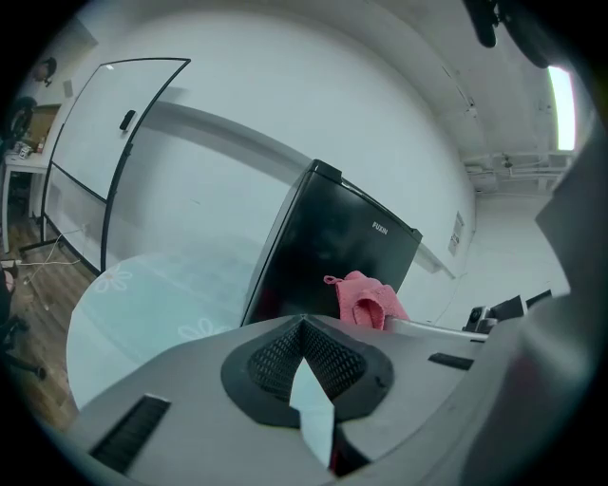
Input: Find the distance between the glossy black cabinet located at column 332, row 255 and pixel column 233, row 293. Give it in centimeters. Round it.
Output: 42
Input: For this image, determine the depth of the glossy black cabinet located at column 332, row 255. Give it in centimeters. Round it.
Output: 30
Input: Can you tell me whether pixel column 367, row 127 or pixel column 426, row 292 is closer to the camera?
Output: pixel column 367, row 127
